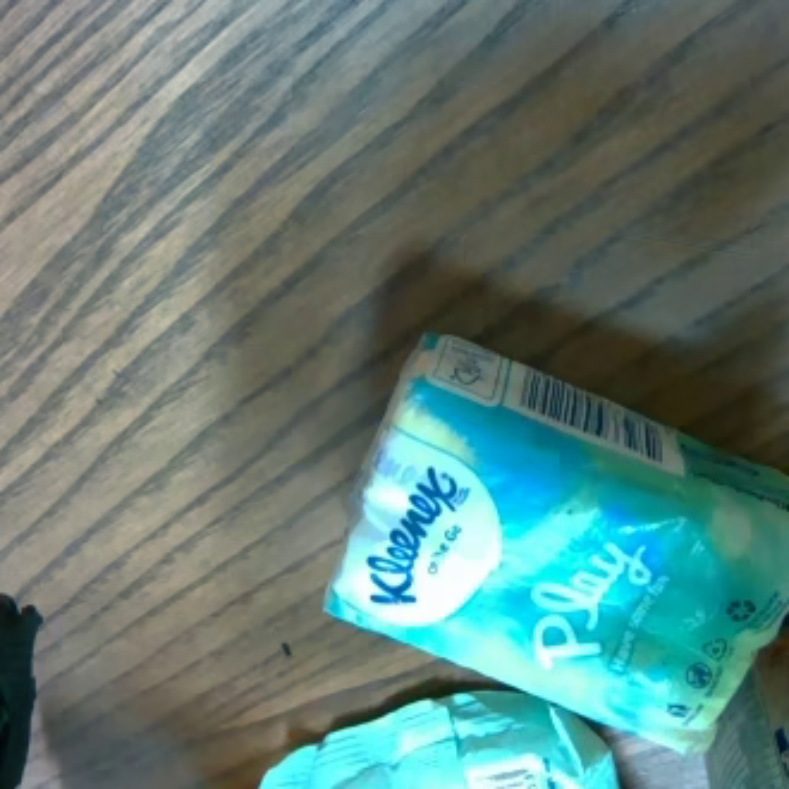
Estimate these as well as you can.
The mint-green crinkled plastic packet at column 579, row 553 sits 4.0 centimetres from the gripper's fingertips.
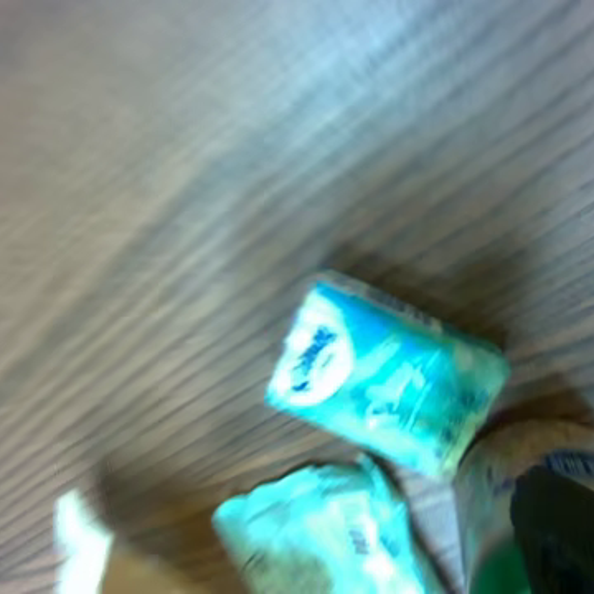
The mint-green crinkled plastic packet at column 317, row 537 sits 14.1 centimetres from the gripper's fingertips.
